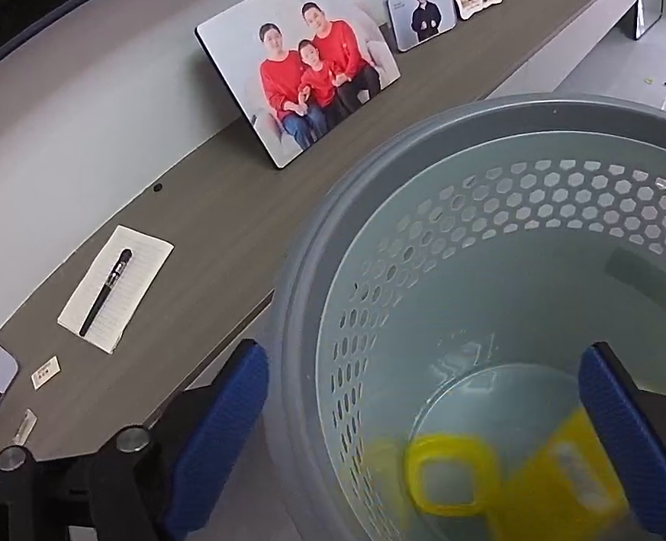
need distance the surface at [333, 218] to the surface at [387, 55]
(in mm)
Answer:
672
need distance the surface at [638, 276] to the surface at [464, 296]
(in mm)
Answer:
116
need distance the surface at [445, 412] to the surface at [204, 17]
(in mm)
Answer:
625
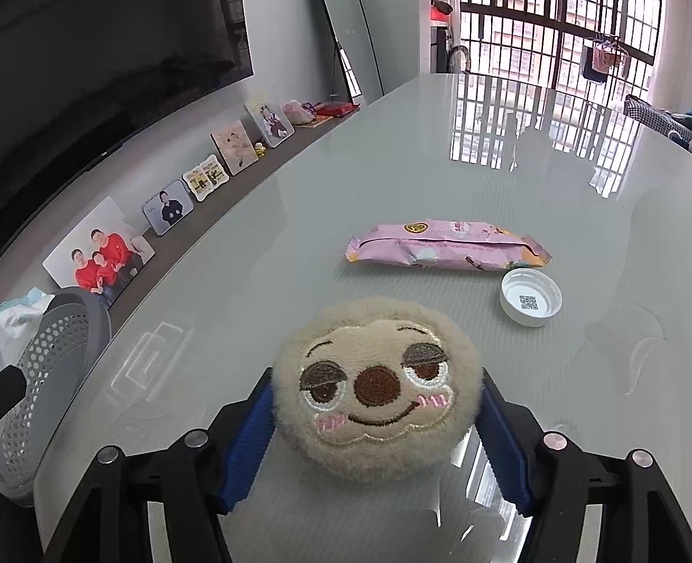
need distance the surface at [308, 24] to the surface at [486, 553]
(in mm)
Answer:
2037
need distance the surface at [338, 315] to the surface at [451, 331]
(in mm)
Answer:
40
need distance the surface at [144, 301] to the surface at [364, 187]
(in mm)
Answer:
215
